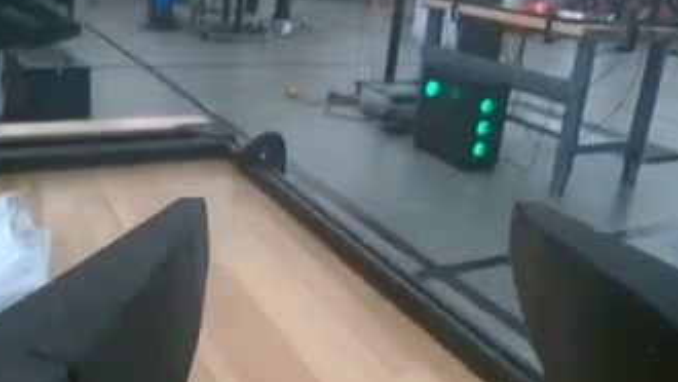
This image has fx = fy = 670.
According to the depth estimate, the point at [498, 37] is 3.23 metres from the camera.
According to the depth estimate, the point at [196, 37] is 4.40 metres from the camera.
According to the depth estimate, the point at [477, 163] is 2.99 metres from the camera.
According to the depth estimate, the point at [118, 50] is 3.99 metres from the camera.
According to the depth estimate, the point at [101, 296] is 0.08 metres from the camera.
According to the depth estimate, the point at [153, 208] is 0.63 metres from the camera.
